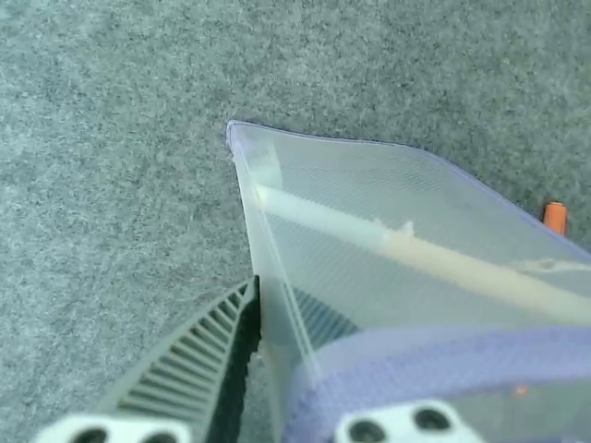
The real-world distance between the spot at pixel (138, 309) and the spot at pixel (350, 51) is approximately 207 mm.
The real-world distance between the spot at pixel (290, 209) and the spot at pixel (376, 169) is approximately 64 mm.
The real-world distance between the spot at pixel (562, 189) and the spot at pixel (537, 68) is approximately 87 mm.
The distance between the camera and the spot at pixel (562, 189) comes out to 301 mm.
